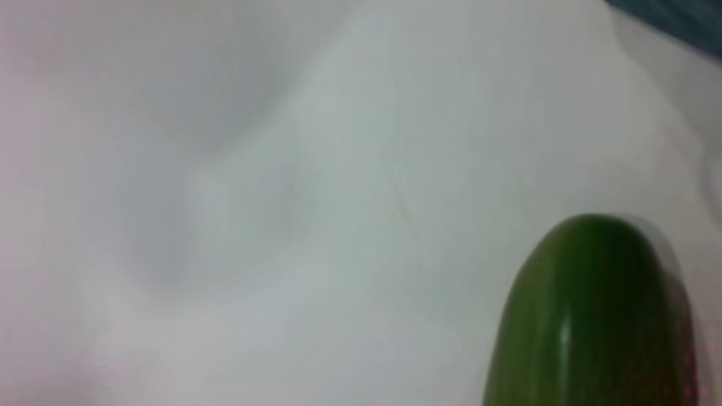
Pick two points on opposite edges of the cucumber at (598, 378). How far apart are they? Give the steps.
True size ≈ 4.7 cm
Endpoints: (489, 378), (679, 378)
Size in the image = 679 - 489 = 190 px
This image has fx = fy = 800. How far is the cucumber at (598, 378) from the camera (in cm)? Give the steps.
Distance = focal length * true size / size in the image = 800 * 4.7 / 190 = 19.8 cm
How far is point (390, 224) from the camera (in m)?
0.26
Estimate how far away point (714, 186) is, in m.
0.23
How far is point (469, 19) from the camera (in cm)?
25.5
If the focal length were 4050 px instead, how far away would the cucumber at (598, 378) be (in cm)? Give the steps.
Distance = focal length * true size / size in the image = 4050 * 4.7 / 190 = 100.2 cm
